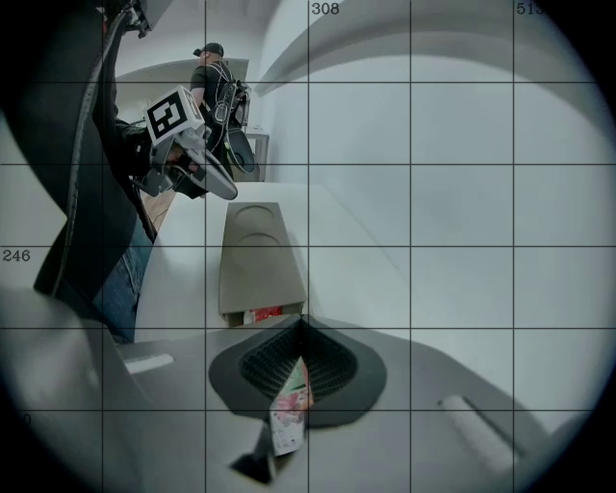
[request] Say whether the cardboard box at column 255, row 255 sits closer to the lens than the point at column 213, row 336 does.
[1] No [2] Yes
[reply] 1
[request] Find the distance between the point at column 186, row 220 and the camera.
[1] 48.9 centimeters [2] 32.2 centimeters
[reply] 2
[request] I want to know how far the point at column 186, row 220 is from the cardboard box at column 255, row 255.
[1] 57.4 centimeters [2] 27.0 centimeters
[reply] 2
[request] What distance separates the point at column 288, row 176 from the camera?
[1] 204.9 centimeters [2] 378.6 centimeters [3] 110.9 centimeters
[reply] 3
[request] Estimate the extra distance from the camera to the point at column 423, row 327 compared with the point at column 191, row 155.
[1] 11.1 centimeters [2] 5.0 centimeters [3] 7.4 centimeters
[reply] 1
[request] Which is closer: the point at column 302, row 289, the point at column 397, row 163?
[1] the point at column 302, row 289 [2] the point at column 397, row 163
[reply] 1
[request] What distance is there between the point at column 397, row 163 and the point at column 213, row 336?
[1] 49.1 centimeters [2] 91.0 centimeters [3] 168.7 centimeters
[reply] 1
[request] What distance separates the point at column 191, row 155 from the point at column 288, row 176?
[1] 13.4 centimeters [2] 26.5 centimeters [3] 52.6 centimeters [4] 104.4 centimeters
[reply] 4
